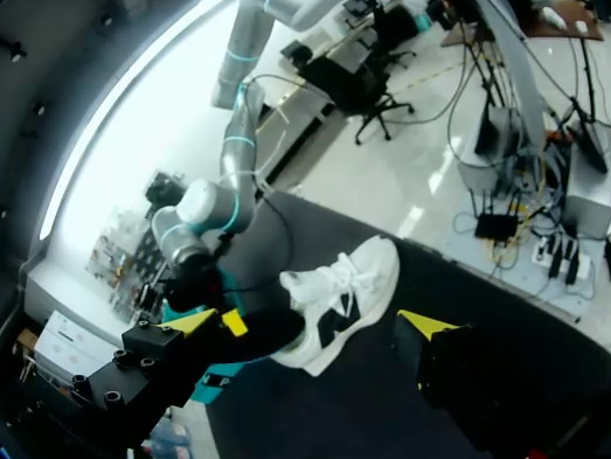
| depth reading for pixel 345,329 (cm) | 38.5 |
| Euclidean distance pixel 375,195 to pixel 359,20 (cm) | 346.4 |
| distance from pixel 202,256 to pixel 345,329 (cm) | 29.6 |
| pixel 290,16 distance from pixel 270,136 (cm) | 305.9 |
